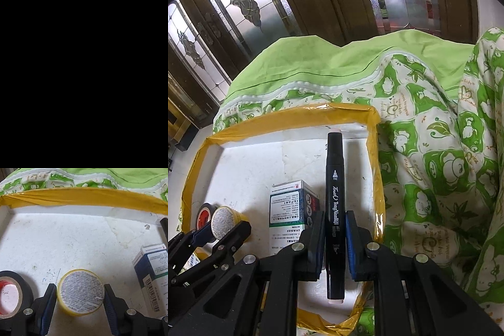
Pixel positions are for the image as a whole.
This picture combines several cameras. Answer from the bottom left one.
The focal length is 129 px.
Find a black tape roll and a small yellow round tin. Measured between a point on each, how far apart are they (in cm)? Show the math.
Black tape roll: at (7, 295), depth ≈ 13.0 cm
Small yellow round tin: at (80, 292), depth ≈ 10.1 cm
Difference in the image plane ≈ 8.8 cm
Depth difference = 13.0 - 10.1 = 2.9 cm
Total distance = √(difference in the image plane² + depth difference²) = √(8.8² + 2.9²) = 9.3 cm
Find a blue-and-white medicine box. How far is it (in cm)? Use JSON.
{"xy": [160, 278], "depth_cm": 10.7}
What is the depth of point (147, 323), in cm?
6.7
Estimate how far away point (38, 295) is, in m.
0.133
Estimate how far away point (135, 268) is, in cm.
14.7
